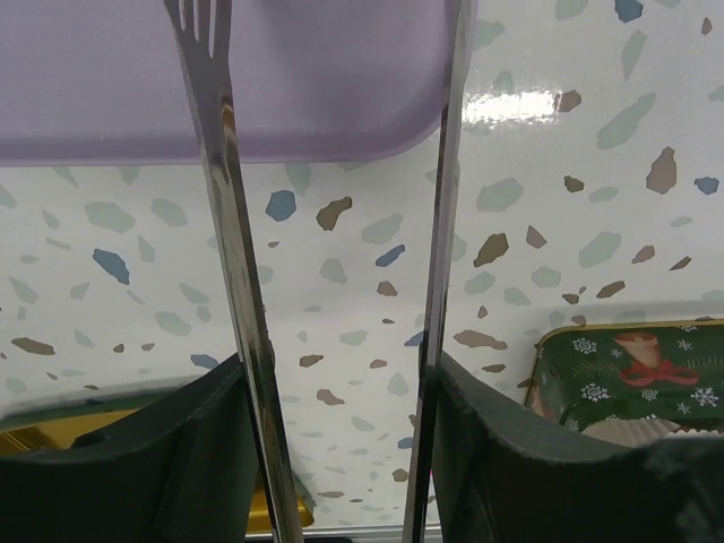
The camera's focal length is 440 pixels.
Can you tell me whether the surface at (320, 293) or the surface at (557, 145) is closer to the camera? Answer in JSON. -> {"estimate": "surface at (557, 145)"}
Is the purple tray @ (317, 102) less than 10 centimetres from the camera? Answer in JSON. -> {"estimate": false}
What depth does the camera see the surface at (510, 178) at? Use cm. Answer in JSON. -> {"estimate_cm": 17.8}
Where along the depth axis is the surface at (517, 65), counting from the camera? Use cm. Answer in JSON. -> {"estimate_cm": 15.1}
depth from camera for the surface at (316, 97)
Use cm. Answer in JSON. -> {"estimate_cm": 15.5}
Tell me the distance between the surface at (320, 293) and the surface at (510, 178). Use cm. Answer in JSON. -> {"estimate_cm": 10.2}
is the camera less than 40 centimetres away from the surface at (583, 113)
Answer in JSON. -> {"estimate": true}
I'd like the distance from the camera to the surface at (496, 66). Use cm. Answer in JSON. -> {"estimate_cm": 15.2}
